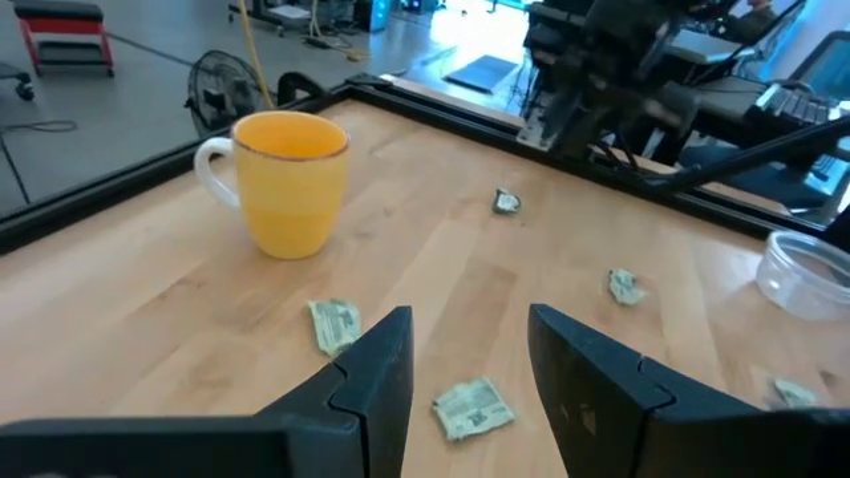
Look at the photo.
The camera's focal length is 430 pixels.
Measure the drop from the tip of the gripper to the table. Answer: The tool tip's height over the table is 17cm.
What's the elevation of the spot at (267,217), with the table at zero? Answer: Measured up from the table, the spot at (267,217) is at 5cm.
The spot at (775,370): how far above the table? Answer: Relative to the table, the height of the spot at (775,370) is 0cm.
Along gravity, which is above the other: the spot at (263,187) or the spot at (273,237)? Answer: The one that's higher is the spot at (263,187).
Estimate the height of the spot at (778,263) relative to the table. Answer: Measured up from the table, the spot at (778,263) is at 4cm.
